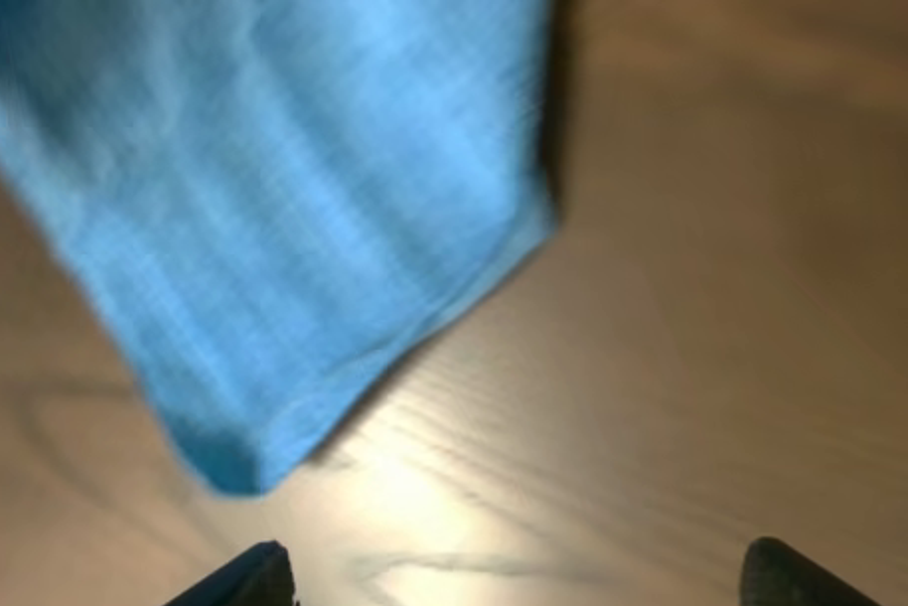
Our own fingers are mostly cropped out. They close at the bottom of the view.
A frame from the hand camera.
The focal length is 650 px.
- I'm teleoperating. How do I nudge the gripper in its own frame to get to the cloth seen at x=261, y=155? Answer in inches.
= left: 3.9; up: 1.5; forward: 7.4
